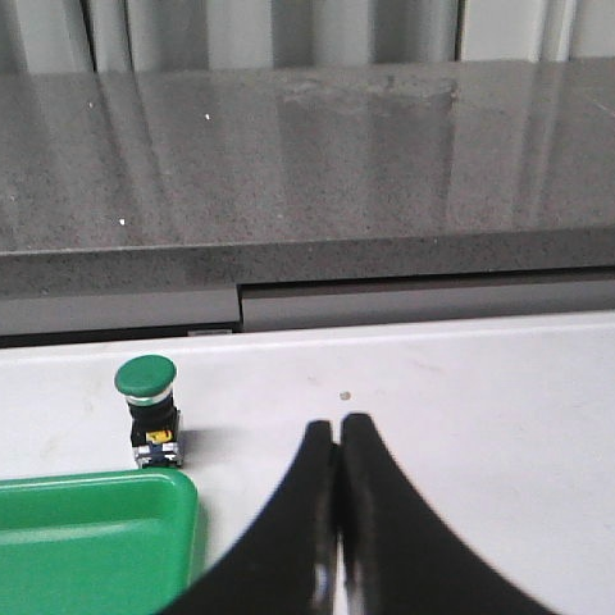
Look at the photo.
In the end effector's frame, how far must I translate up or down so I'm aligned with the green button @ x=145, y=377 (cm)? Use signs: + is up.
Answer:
-12.2
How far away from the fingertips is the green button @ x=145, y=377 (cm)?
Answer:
31.5
